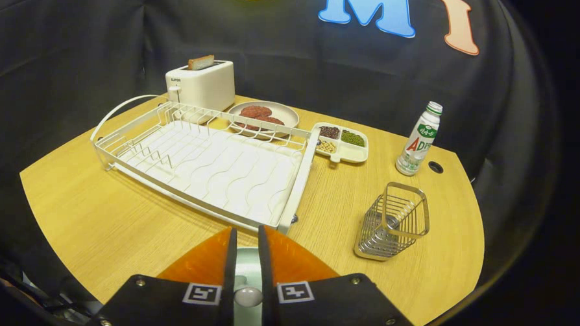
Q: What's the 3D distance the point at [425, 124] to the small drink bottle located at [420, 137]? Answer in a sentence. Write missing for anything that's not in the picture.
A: My estimate is 3.7 cm.
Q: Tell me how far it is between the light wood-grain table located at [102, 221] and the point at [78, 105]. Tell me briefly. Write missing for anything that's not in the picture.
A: Around 67.4 cm.
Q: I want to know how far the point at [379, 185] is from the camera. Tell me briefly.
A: 43.7 cm from the camera.
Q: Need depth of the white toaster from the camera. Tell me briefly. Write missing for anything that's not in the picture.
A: 45.9 cm.
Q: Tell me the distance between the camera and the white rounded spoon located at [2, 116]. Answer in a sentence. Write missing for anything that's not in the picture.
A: missing
